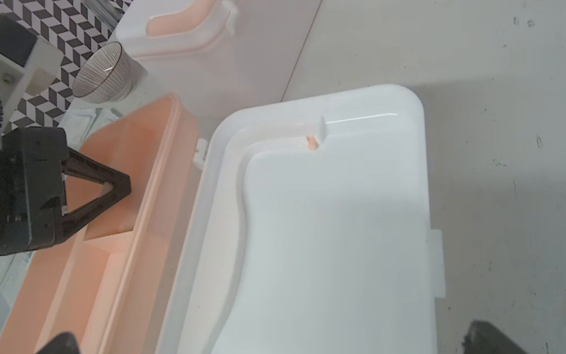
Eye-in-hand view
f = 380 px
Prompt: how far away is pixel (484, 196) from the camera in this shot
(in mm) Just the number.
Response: 310

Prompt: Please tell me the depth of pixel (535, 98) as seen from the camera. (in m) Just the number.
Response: 0.326

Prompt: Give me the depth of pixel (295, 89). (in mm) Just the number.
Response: 450

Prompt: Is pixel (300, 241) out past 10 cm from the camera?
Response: Yes

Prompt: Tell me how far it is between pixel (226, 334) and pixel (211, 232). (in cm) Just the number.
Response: 5.9

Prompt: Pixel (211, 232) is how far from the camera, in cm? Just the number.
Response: 25.6

